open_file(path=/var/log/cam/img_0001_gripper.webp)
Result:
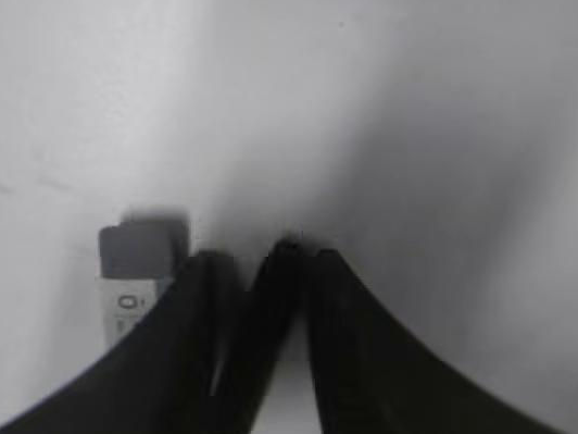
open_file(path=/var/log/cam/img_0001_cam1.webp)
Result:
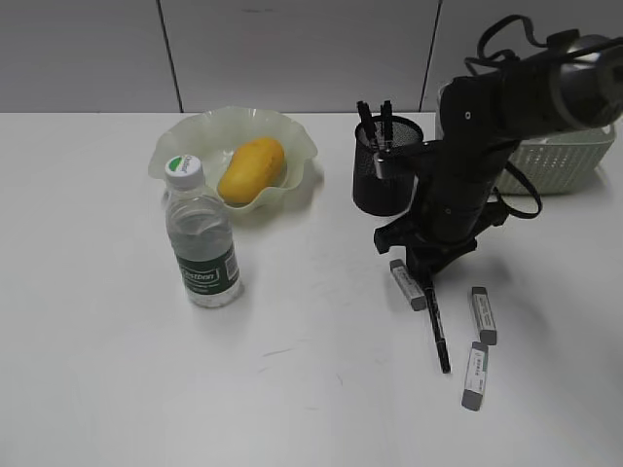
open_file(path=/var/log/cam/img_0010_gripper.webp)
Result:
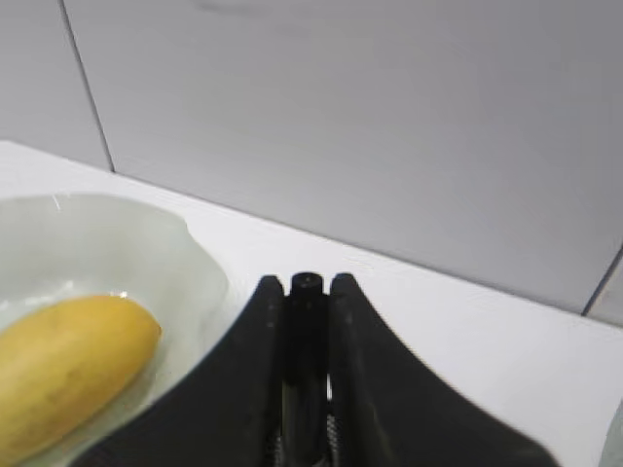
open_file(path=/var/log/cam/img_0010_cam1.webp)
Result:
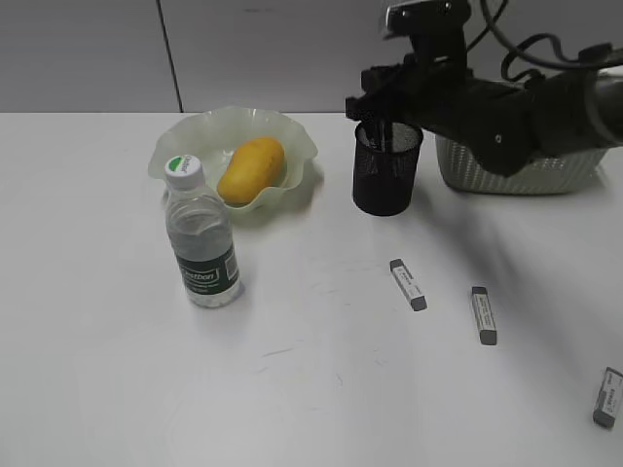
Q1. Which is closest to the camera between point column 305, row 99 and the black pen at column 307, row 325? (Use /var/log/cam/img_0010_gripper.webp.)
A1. The black pen at column 307, row 325

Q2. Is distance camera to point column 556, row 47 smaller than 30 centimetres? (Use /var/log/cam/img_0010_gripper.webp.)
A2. Yes

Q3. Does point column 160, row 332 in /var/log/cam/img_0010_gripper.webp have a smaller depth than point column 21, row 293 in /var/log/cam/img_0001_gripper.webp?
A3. No

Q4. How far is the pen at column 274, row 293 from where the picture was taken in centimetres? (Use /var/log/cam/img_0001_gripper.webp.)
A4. Approximately 11.1 centimetres

